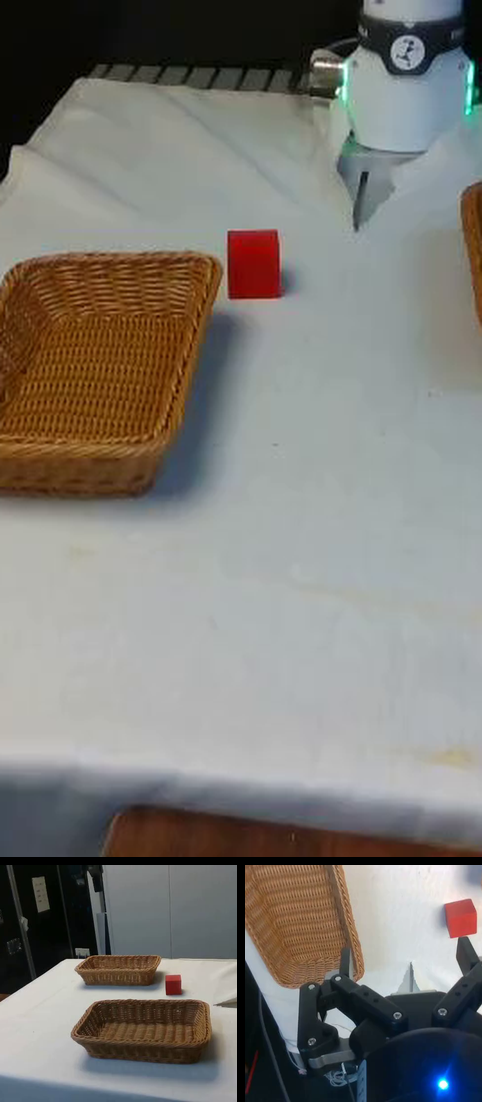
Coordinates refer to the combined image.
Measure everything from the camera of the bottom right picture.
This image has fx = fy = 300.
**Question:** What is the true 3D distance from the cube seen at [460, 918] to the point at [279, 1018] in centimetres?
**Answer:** 55.9 cm

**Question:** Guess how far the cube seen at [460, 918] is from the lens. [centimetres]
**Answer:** 54.7 cm

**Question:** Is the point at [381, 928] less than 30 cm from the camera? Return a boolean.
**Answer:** False

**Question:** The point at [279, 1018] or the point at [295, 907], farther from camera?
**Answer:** The point at [279, 1018]

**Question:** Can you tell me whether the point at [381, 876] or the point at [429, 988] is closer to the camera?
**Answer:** The point at [381, 876]

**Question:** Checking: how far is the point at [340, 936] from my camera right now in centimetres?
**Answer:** 62.7 cm

